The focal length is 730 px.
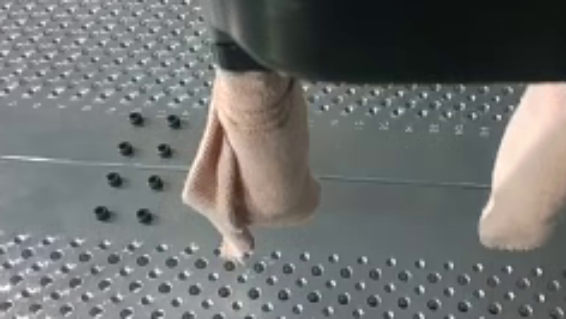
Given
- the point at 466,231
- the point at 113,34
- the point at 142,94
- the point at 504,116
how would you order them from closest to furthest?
the point at 466,231 → the point at 504,116 → the point at 142,94 → the point at 113,34

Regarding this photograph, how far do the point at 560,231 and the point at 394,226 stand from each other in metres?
0.117

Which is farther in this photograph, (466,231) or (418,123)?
(418,123)

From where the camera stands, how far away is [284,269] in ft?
1.642

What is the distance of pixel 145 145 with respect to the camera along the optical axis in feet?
1.899

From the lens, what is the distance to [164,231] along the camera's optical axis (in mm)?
528

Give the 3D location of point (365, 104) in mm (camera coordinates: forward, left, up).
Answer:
(590, -67, 45)

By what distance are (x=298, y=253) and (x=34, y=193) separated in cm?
20.2

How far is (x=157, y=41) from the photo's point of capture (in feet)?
2.141

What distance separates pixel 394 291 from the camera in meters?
0.483

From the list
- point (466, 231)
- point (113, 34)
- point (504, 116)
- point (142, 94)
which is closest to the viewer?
point (466, 231)

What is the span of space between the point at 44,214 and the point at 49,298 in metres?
0.070

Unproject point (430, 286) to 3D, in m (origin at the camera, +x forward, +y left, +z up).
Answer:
(0.482, -0.099, -0.086)

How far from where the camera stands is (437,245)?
50.1cm

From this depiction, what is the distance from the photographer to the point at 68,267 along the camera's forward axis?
1.698ft

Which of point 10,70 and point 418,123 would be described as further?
point 10,70

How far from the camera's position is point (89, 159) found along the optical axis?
575 millimetres

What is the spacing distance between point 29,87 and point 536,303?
1.424 ft

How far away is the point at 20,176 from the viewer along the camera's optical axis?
0.570m

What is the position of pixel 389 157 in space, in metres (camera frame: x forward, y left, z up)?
(0.554, -0.082, 0.002)

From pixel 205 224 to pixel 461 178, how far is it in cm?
19.1

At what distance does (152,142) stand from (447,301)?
258mm

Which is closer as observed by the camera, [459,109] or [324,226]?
[324,226]
